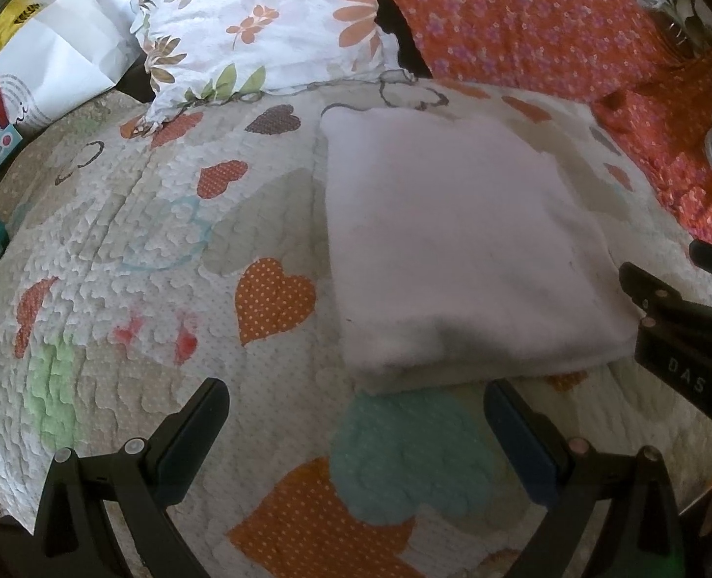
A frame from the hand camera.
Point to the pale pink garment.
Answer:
[458, 243]
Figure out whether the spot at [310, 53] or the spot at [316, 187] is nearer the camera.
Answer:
The spot at [316, 187]
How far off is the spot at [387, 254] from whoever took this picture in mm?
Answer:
142 mm
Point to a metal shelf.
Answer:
I can't answer that: there isn't a metal shelf in the photo.
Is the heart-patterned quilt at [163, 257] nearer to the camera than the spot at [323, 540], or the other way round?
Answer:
The spot at [323, 540]
